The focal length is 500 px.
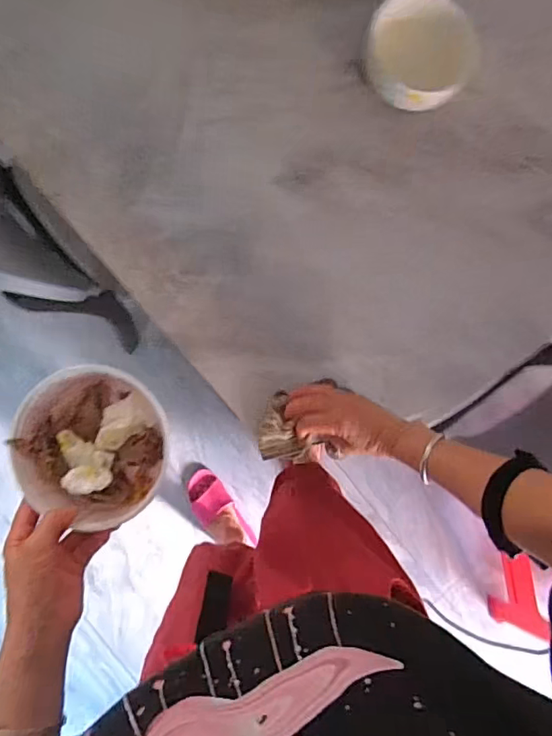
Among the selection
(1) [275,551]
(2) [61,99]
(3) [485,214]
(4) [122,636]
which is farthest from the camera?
(4) [122,636]

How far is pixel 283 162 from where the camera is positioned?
63.8cm

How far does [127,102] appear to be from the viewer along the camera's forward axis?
61.9 centimetres

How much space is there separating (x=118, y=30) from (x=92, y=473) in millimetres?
562

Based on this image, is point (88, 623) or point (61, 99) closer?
point (61, 99)

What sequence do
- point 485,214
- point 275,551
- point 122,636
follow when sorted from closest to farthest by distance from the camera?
1. point 485,214
2. point 275,551
3. point 122,636

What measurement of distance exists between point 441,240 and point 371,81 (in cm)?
22.3

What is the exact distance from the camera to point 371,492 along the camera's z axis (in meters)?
1.355

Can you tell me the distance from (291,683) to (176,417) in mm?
1113

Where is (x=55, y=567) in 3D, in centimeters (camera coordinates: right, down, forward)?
(-18.4, 16.7, 42.4)

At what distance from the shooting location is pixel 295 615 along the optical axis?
0.967ft

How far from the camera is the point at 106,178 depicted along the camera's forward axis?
24.25 inches

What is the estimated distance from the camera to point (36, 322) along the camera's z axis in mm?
1255

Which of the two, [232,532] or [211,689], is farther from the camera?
[232,532]

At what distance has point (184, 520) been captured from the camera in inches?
50.17

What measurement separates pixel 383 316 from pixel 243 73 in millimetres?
365

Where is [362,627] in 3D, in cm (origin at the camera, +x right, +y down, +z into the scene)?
(4.6, 13.8, 27.3)

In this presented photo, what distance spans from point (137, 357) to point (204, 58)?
31.06 inches

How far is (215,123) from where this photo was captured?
2.083ft

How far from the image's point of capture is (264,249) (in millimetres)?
637

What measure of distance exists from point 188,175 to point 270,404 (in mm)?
303

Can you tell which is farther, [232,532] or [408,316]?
[232,532]

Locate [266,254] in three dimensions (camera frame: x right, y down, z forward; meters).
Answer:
(-0.012, -0.144, 0.638)
